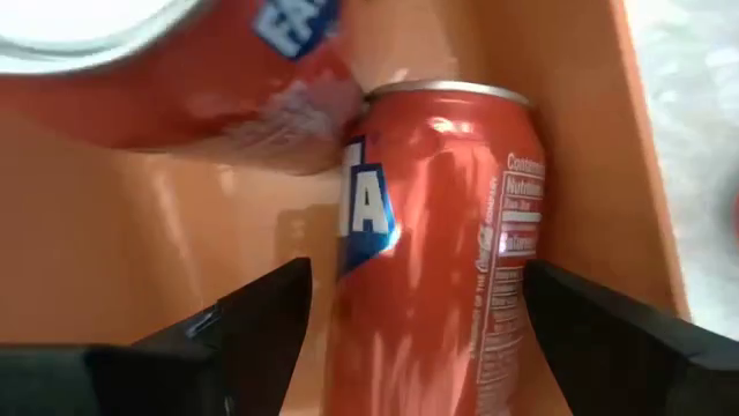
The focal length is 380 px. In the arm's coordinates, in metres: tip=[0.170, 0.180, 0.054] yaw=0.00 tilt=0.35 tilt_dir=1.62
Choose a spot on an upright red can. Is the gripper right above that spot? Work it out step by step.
Upright red can: at (445, 231)
Going straight down, the gripper lands at: (407, 277)
Offset right in the picture ≈ 0.007 m
Offset up in the picture ≈ 0.014 m
Picture right, in the arm's axes = (cos(yaw), sin(yaw)) = (cos(0.00), sin(0.00)) = (1.000, 0.000)
Picture up, in the arm's axes = (-sin(yaw), cos(yaw)) = (0.000, 1.000)
Move = offset right × picture right + offset up × picture up = 0.007 × (1.000, 0.000) + 0.014 × (0.000, 1.000) = (0.007, 0.014) m
New position = tip + move = (0.170, 0.180) + (0.007, 0.014) = (0.177, 0.194) m
Length of the move = √(0.007² + 0.014²) = 0.016 m
Lined up (within 0.02 m)? 0.016 < 0.02, so yes
